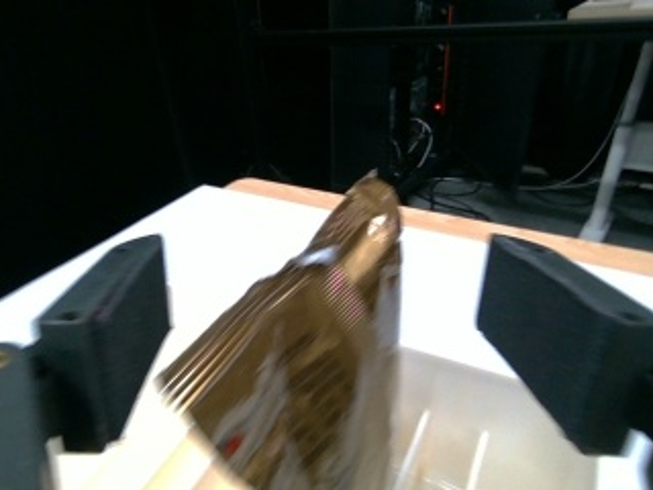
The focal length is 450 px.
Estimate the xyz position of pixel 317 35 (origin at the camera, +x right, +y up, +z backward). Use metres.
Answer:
(-0.026, 0.556, -1.177)

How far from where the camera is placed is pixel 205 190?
60.9cm

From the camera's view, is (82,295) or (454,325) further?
(454,325)

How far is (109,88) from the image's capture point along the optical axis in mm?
1076

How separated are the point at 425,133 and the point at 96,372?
6.273ft

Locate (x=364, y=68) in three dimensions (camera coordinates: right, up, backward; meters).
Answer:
(0.117, 0.560, -1.421)

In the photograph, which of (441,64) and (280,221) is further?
(441,64)

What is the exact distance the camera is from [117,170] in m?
1.15

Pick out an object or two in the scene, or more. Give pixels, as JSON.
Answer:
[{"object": "packet", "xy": [313, 368]}]

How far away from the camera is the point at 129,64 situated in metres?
1.11

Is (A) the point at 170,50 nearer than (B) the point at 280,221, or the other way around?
(B) the point at 280,221

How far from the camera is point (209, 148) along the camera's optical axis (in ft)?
4.65

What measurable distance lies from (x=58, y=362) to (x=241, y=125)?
1.50 metres

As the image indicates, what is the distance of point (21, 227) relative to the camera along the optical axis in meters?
0.97

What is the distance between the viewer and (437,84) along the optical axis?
1906mm

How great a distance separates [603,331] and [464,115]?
6.421ft

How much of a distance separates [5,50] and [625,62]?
1.87 meters

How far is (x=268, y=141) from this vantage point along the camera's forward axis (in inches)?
60.02
